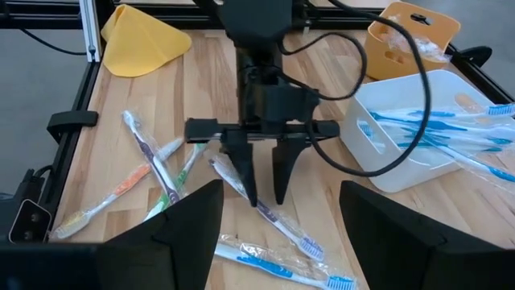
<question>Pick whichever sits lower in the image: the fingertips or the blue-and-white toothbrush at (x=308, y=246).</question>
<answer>the blue-and-white toothbrush at (x=308, y=246)</answer>
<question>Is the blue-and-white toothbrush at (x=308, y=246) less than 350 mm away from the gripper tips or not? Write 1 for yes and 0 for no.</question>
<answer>1</answer>
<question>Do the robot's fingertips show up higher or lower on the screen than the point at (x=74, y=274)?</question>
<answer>higher</answer>
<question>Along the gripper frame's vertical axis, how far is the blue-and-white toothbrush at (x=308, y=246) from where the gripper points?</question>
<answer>155 mm down</answer>
